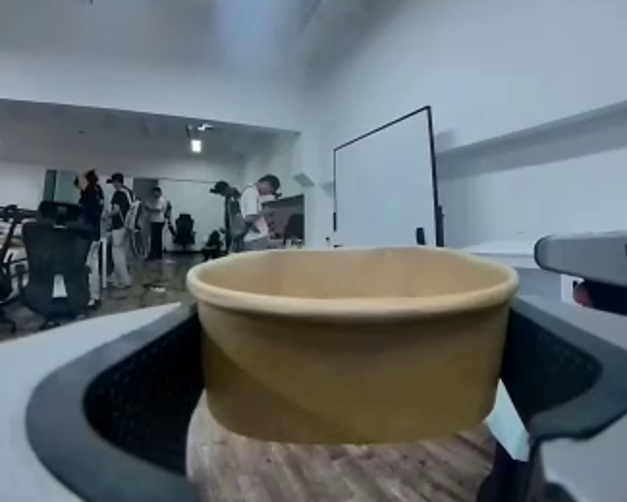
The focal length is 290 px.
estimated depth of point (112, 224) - 14.3 ft.
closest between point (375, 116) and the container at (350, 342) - The container at (350, 342).
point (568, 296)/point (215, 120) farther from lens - Point (215, 120).
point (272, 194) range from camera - 10.6 ft.
